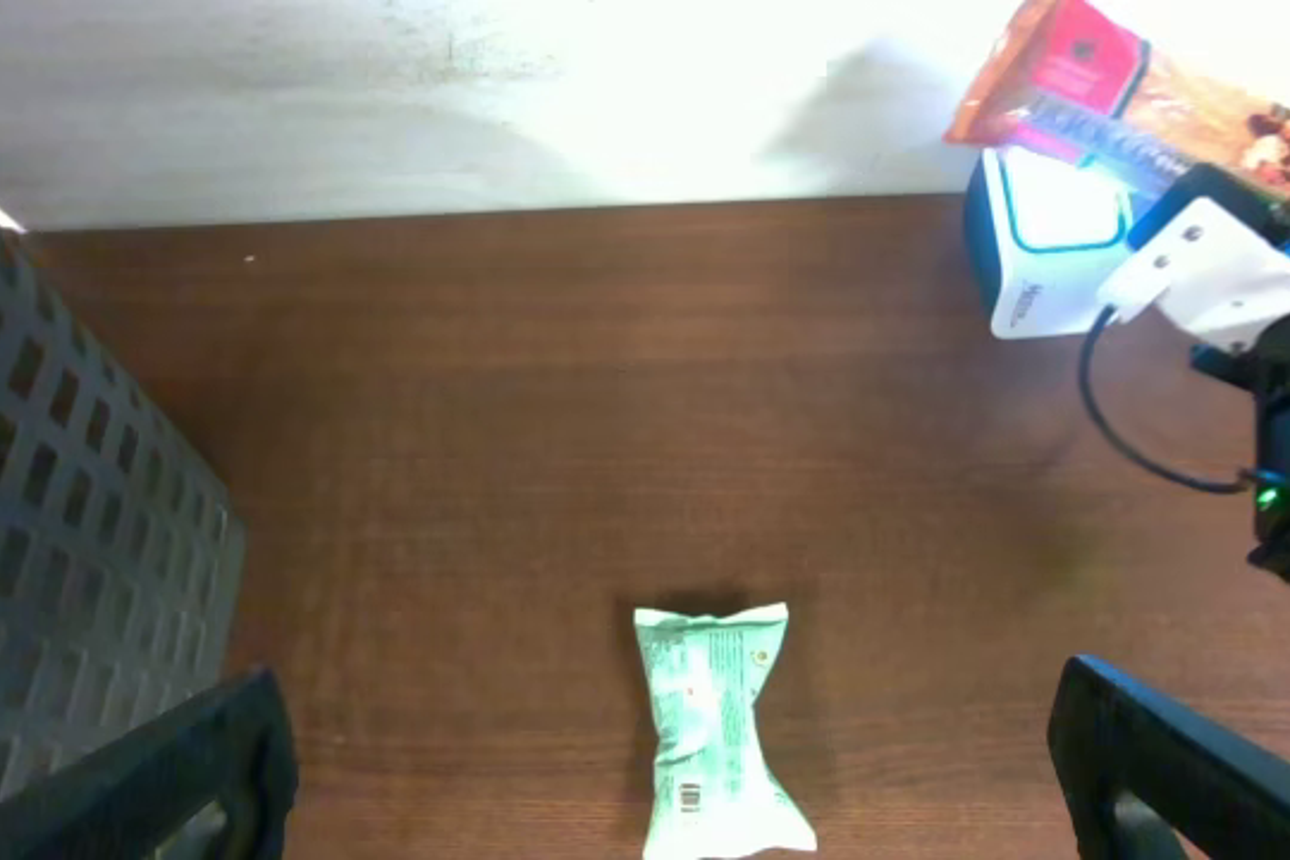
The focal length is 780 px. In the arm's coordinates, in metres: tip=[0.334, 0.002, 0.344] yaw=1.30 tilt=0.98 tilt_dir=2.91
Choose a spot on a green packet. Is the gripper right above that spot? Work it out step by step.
Green packet: pixel (725, 811)
Spot straight below the gripper: (712, 839)
Offset right in the picture: about 0.007 m
Offset up in the picture: about 0.011 m
Picture right, in the arm's axes = (cos(yaw), sin(yaw)) = (cos(1.30), sin(1.30)) = (0.267, 0.964)
Picture up, in the arm's axes = (-sin(yaw), cos(yaw)) = (-0.964, 0.267)
Move = offset right * picture right + offset up * picture up = 0.007 * (0.267, 0.964) + 0.011 * (-0.964, 0.267) = (-0.009, 0.010) m
Goal = tip + move = (0.334, 0.002) + (-0.009, 0.010) = (0.325, 0.012) m
Distance to move = sqrt((-0.009)^2 + 0.010^2) = 0.013 m
Lined up (within 0.02 m)? 0.013 < 0.02, so yes
